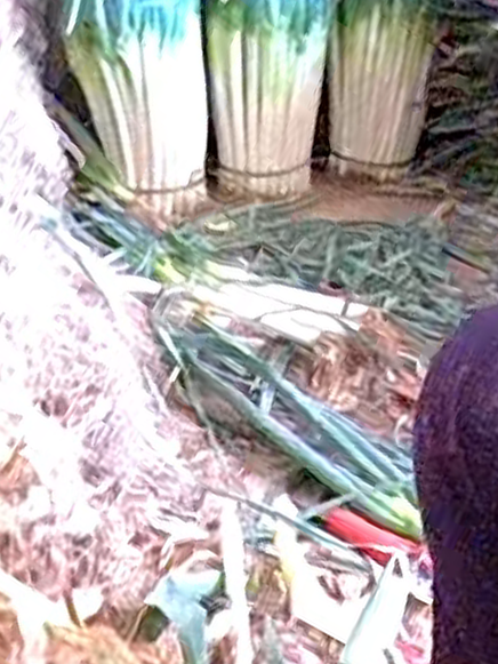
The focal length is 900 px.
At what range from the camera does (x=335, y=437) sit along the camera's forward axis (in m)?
1.072

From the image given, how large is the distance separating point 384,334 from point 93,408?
1.729ft

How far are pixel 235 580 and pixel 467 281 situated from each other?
0.850 meters

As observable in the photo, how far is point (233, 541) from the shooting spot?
0.892 m

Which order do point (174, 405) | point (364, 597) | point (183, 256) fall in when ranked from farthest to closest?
point (183, 256) → point (174, 405) → point (364, 597)

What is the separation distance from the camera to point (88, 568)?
2.413 ft

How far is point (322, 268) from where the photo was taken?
1.547 metres

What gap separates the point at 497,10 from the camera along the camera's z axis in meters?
1.665

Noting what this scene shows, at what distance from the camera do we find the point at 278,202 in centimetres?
191.8

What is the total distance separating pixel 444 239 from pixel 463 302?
0.225m

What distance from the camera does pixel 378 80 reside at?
6.294 ft

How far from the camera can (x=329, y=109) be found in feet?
6.521

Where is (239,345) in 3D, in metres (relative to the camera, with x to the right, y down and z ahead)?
(-0.014, 0.019, 1.274)

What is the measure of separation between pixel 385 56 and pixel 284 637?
1.380 metres

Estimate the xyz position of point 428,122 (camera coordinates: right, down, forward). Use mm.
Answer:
(392, -455, 1941)

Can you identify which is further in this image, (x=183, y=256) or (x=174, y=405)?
(x=183, y=256)

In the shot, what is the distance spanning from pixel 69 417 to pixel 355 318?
55.9 centimetres

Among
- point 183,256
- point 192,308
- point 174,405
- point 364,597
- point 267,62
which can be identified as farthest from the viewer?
point 267,62

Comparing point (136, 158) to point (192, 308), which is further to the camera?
point (136, 158)

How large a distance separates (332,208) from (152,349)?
3.037ft

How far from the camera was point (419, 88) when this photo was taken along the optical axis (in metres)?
1.897

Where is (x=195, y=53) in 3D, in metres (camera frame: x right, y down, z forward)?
(-0.105, -0.549, 1.748)

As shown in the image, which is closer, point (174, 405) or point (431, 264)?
point (174, 405)
